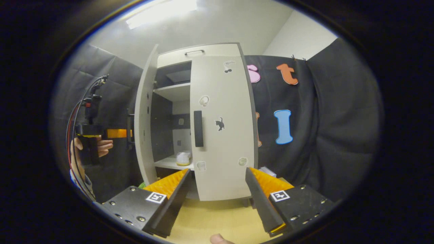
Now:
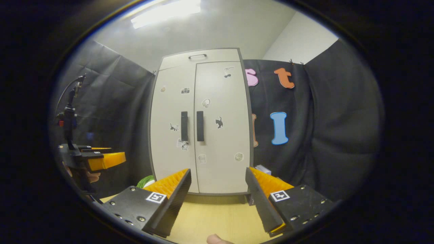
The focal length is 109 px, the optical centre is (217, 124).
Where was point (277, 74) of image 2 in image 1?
[279, 70]
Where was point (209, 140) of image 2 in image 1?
[208, 143]
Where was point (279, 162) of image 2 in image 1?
[283, 162]
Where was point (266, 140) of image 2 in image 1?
[270, 140]
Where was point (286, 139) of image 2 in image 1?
[290, 138]
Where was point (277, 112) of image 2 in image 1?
[281, 110]
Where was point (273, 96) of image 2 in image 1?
[276, 93]
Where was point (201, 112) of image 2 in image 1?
[199, 112]
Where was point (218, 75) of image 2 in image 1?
[218, 71]
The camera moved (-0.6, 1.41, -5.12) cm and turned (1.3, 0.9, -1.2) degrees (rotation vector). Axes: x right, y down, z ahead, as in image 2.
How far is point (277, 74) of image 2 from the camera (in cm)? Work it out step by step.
Match in image 1: (279, 70)
Lens distortion: too large to triangulate
Estimated depth ≈ 92.0 cm
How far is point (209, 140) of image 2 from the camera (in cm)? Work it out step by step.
Match in image 1: (208, 143)
Lens distortion: small
Without the rotation = (208, 143) rotated by (-1.3, -0.9, 1.2) degrees = (206, 145)
Parallax in y = 145 − 140 = 5 px, too small to triangulate
Estimated depth ≈ 48.9 cm
